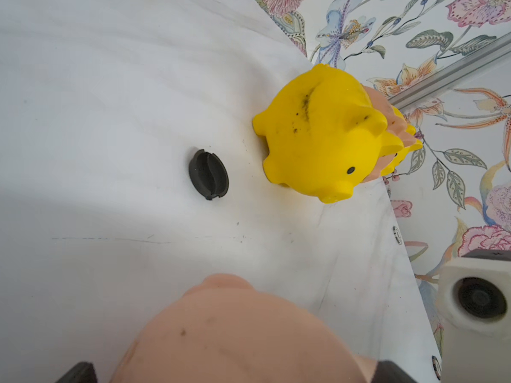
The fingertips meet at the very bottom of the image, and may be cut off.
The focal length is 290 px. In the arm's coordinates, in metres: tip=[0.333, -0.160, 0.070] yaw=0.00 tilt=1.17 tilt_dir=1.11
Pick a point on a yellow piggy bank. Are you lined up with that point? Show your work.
Yellow piggy bank: at (325, 132)
Where the gripper would land, going straight down: (236, 379)
Offset right in the picture ≈ 0.096 m
Offset up in the picture ≈ 0.166 m
Picture right, in the arm's axes = (cos(yaw), sin(yaw)) = (cos(0.00), sin(0.00)) = (1.000, 0.000)
Picture up, in the arm's axes = (-sin(yaw), cos(yaw)) = (0.000, 1.000)
Move = offset right × picture right + offset up × picture up = 0.096 × (1.000, 0.000) + 0.166 × (0.000, 1.000) = (0.096, 0.166) m
New position = tip + move = (0.333, -0.160) + (0.096, 0.166) = (0.429, 0.006) m
Length of the move = √(0.096² + 0.166²) = 0.192 m
Lined up (within 0.02 m)? 0.192 ≥ 0.02, so no
